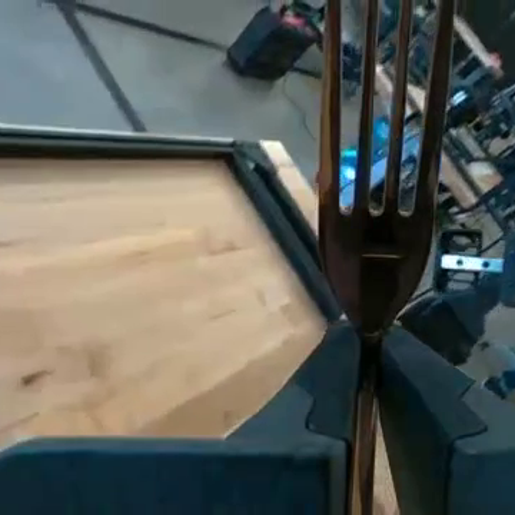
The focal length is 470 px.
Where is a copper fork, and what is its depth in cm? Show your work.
Position in the image: (375, 241)
Edges: (321, 252), (427, 258)
Size in pixels = sqrt((427 - 321)^2 + (258 - 252)^2) = 106 px
Actual size ≈ 2.1 cm
Depth = focal length * actual size / size in pixels = 470 * 2.1 / 106 = 9.3 cm
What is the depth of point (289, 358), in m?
0.544
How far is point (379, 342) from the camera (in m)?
0.092
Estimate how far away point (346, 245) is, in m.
0.093
